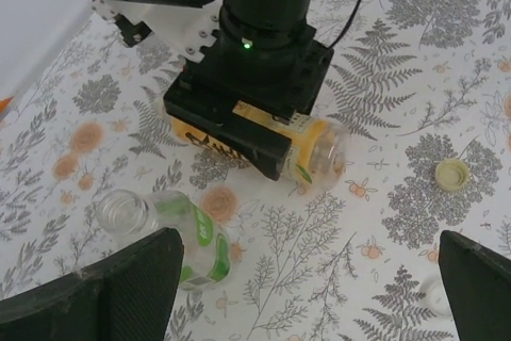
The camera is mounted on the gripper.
Would it be a mistake to describe the yellow bottle located at 316,155 as being to the left of the pale yellow cap located at 451,174 in this photo?
No.

To make the yellow bottle located at 316,155 bump the pale yellow cap located at 451,174 by a sideways shove, should the shove go rightward or leftward, as the camera sees it?
Rightward.

